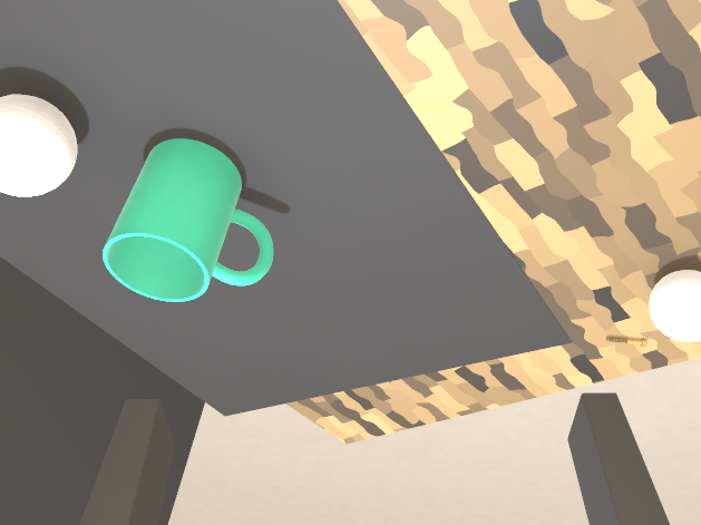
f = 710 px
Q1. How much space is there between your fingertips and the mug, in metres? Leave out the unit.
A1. 0.347

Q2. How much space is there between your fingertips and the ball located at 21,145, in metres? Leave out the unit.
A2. 0.389

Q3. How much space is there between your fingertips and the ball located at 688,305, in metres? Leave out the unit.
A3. 0.428

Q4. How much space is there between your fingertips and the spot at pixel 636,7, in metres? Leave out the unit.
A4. 0.330

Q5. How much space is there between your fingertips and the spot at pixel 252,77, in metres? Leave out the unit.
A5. 0.353

